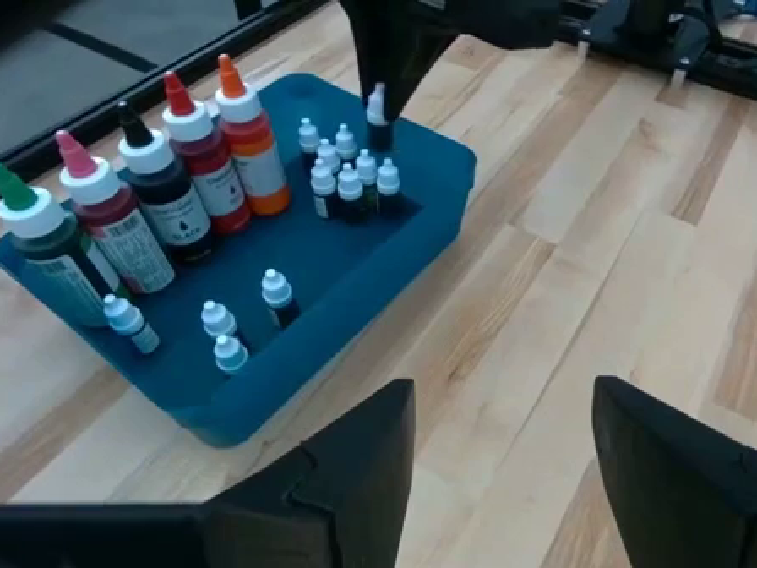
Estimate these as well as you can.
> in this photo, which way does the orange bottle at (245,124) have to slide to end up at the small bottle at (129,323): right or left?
left
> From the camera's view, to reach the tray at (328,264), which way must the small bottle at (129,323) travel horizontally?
right
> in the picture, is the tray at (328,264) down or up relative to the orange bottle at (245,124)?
down
